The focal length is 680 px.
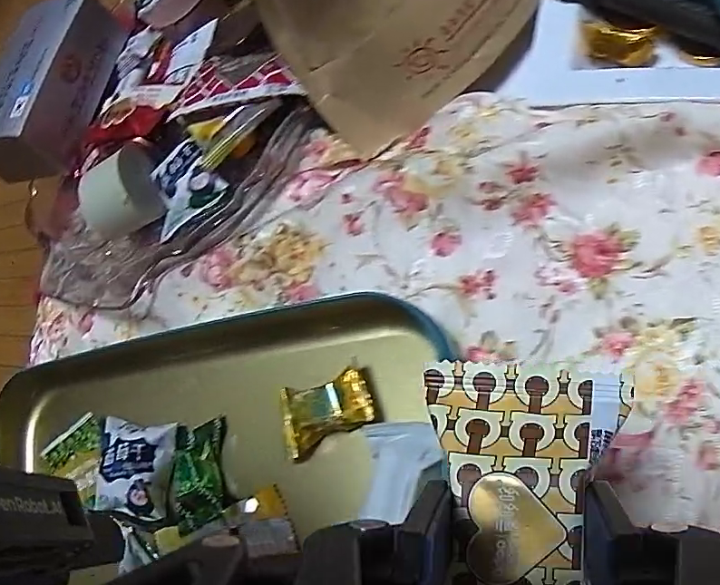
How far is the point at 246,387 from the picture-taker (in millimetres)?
326

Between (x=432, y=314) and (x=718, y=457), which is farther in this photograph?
(x=432, y=314)

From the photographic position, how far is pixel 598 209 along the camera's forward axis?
28.0 centimetres

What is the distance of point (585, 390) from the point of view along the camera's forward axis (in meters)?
0.129

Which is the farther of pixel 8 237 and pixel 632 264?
pixel 8 237

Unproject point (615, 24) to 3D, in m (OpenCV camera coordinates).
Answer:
(0.120, -0.136, 0.300)

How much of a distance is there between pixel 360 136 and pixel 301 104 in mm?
41

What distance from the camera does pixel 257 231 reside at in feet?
1.119

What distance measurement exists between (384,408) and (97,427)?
181 millimetres

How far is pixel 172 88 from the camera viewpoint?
1.263ft

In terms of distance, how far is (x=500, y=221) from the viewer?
297 mm

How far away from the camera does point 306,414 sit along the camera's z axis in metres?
0.300

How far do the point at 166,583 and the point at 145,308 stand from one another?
308mm

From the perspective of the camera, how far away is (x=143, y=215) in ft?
1.217

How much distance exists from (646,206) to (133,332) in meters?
0.282

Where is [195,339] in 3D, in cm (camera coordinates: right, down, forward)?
(-8.5, 2.3, 33.8)

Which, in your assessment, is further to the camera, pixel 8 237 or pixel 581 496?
pixel 8 237
